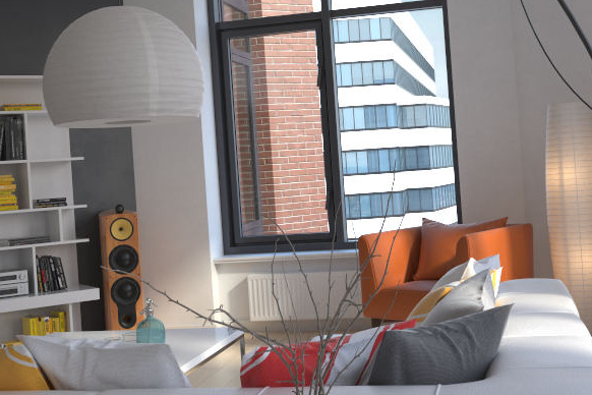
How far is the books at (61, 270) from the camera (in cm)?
663.4
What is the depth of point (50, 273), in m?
6.547
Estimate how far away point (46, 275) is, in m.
6.530
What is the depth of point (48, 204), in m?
6.572
